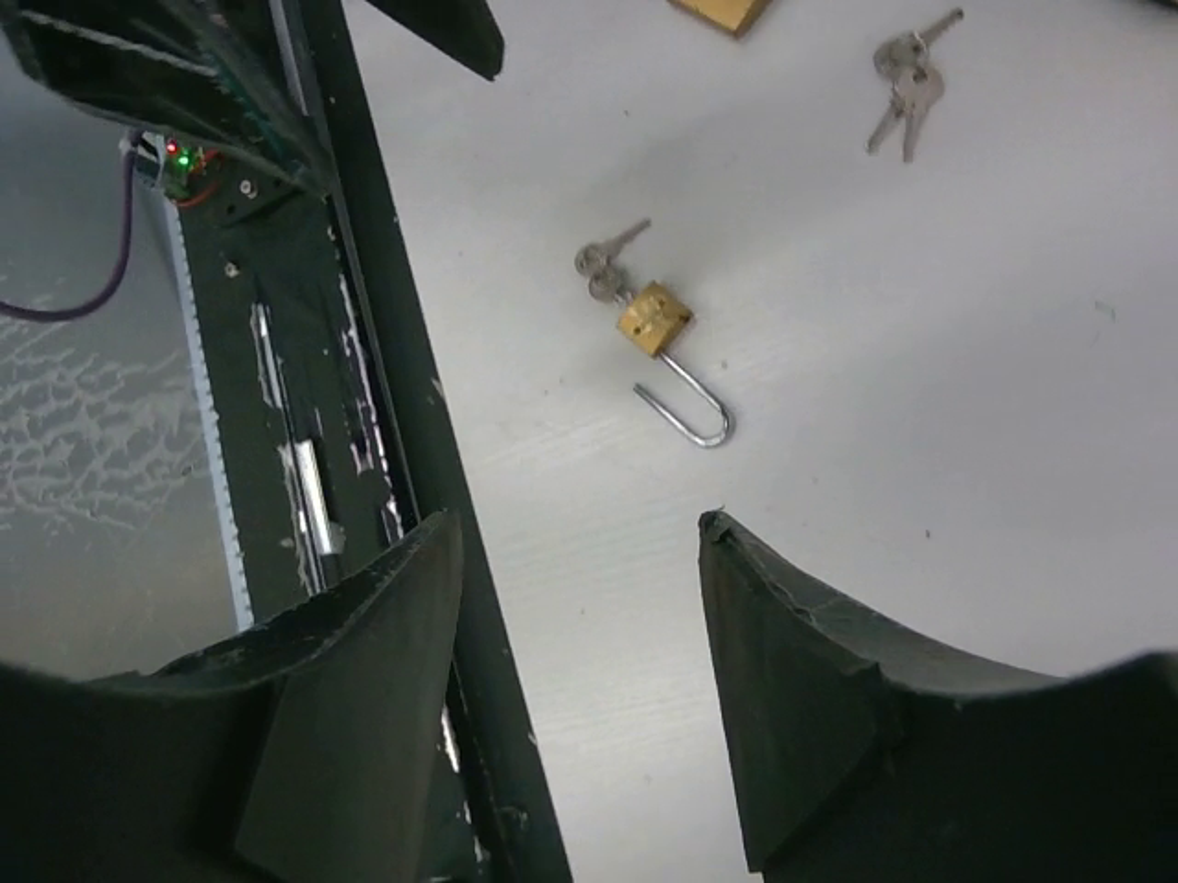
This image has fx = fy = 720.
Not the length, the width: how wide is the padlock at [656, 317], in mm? Roughly 28 millimetres.
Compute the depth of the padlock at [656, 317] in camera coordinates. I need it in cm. Roughly 35.0 centimetres.
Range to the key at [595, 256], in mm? Roughly 374 millimetres.
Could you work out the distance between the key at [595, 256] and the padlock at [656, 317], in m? Roughly 0.052 metres.
